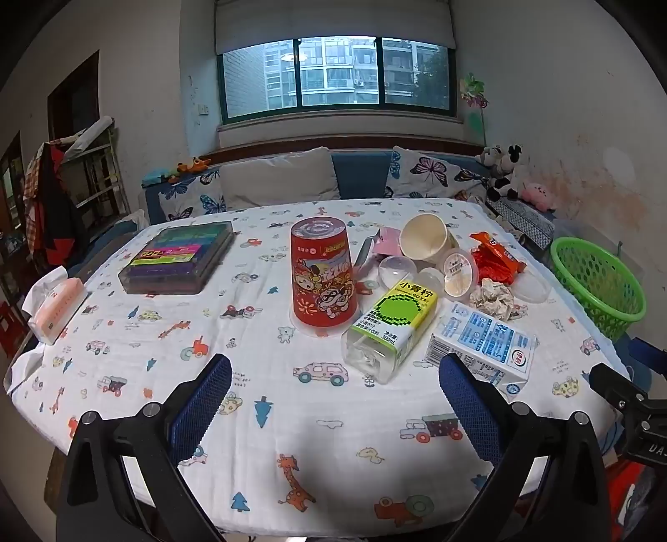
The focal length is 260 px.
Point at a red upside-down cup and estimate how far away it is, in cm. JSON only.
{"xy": [323, 277], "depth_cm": 25.2}
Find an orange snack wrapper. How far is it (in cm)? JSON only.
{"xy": [493, 257], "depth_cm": 31.1}
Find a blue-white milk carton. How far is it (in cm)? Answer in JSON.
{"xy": [483, 343], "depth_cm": 20.7}
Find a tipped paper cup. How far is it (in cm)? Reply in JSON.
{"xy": [425, 237], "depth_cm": 34.1}
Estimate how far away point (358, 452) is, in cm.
17.7
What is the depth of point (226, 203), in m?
1.206
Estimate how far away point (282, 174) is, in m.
1.169
